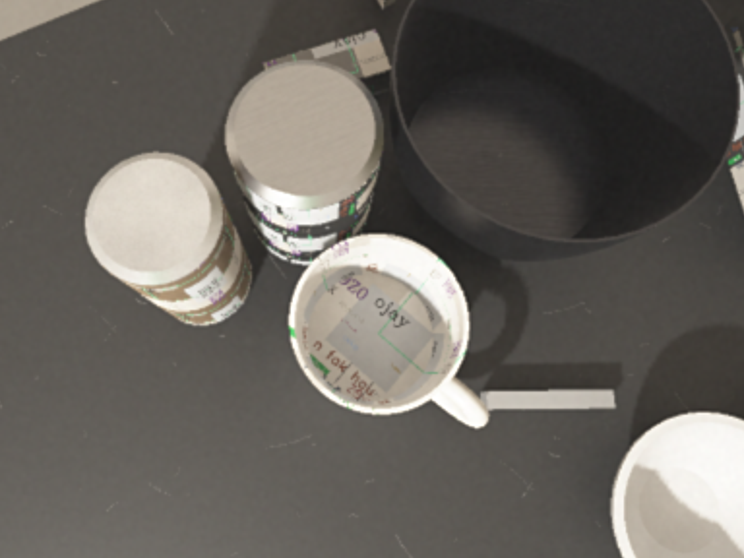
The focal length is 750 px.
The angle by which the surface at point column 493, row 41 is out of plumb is 13 degrees.
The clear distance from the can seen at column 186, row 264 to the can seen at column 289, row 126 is 1.0 cm.
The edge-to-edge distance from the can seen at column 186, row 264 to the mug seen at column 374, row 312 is 2.9 cm.
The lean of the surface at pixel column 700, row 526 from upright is 90 degrees.
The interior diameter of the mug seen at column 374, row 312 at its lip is 7.7 cm.
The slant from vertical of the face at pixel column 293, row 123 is 90 degrees.
